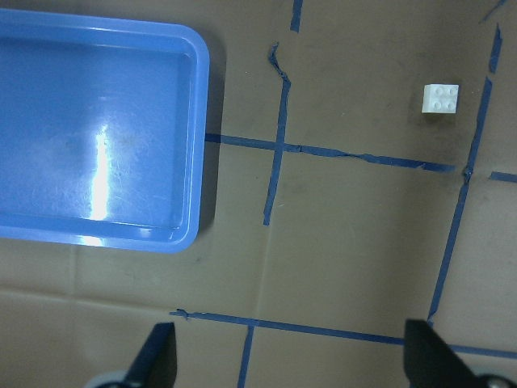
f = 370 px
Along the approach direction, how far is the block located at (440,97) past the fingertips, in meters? 0.285 m.
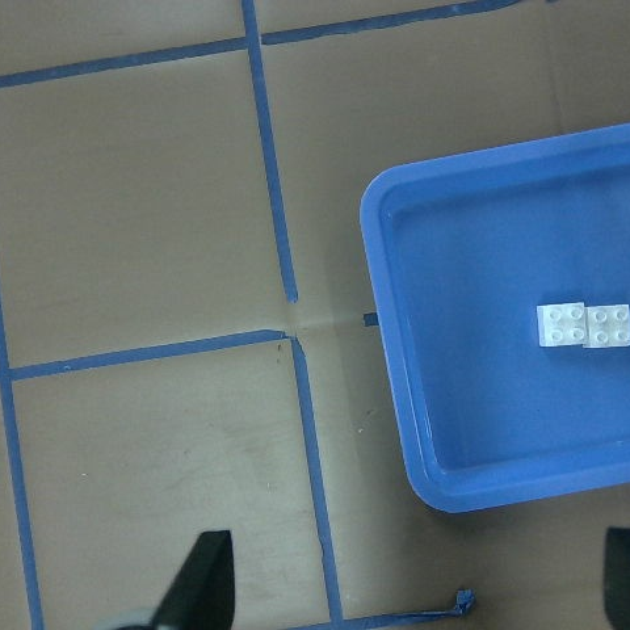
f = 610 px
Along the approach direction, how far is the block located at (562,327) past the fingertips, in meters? 0.312 m.
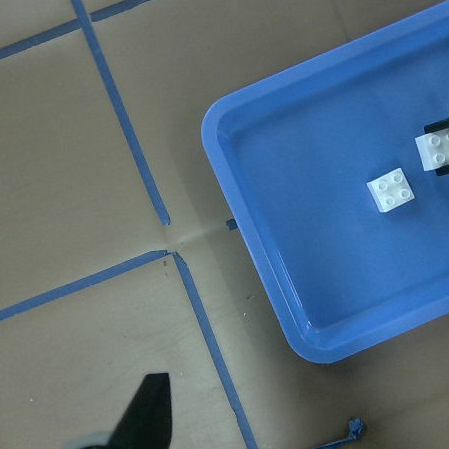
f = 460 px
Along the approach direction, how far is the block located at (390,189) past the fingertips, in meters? 0.289 m.
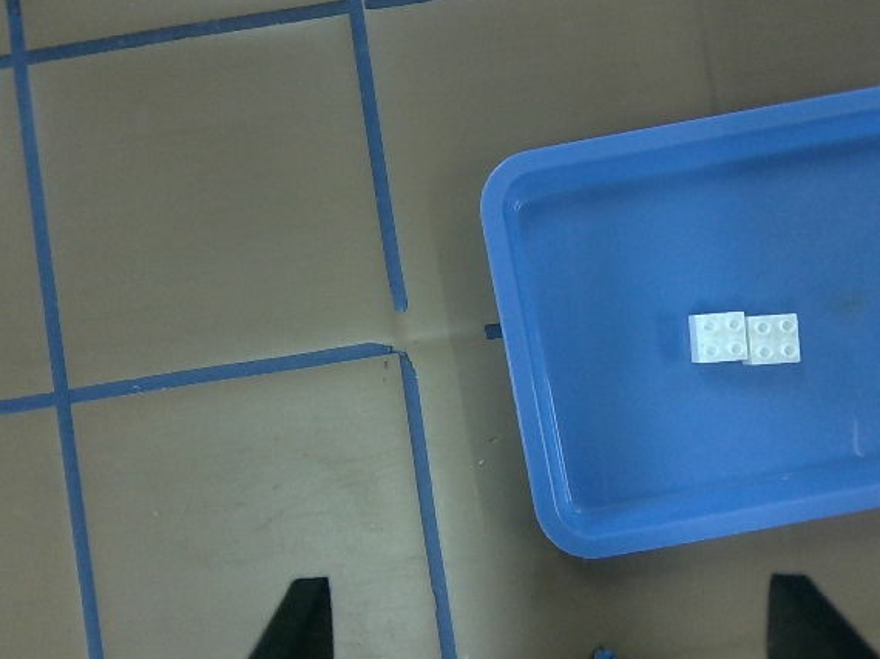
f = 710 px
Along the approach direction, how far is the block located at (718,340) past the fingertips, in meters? 0.312 m.
